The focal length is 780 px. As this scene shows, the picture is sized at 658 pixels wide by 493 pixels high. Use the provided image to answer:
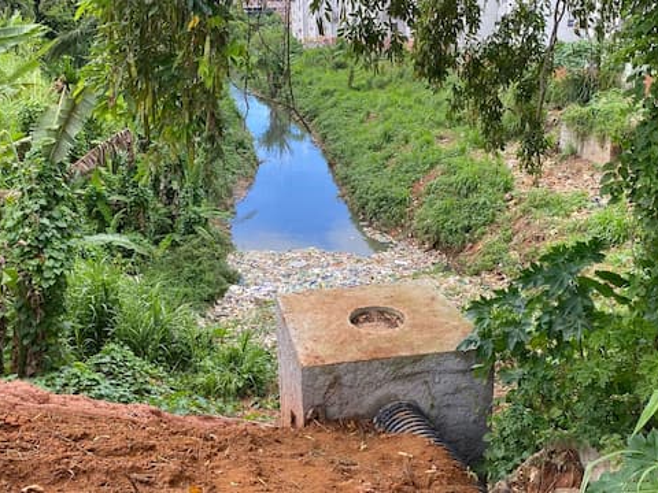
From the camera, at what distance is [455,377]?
3.78 metres

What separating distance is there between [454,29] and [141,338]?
4595mm

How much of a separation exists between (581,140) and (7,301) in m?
8.67

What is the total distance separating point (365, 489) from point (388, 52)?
2700mm

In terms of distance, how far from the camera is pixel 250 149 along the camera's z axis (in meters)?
17.8

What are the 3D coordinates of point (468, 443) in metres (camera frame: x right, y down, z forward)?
(0.70, 1.00, 3.92)

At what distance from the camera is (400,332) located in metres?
3.95

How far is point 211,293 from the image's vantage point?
1026 cm

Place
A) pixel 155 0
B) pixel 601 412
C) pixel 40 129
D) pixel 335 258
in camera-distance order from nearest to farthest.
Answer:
1. pixel 155 0
2. pixel 601 412
3. pixel 40 129
4. pixel 335 258

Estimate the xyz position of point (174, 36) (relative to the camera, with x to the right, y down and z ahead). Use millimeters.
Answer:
(-496, -678, 2518)

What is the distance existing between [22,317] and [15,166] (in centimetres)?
115

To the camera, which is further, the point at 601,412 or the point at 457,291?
the point at 457,291

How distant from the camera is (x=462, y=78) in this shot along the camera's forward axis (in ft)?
16.9

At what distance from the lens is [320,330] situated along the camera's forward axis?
3.99 m

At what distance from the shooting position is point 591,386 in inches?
117

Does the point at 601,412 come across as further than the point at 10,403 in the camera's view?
No

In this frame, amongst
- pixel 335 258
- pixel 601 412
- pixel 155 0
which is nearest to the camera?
pixel 155 0

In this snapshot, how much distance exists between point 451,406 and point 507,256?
6585mm

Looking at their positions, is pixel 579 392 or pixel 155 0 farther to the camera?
pixel 579 392

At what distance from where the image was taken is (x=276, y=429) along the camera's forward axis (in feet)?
12.2

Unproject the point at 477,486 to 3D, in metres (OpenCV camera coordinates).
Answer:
(0.62, 1.00, 3.23)

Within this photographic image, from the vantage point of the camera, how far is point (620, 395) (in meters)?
2.96

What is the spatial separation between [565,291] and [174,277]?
782cm
